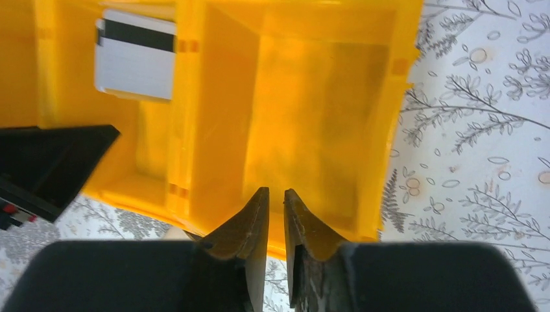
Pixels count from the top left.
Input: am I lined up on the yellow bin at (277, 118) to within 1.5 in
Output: yes
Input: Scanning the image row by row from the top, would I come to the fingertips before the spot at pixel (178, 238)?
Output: yes
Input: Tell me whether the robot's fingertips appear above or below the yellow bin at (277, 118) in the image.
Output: below
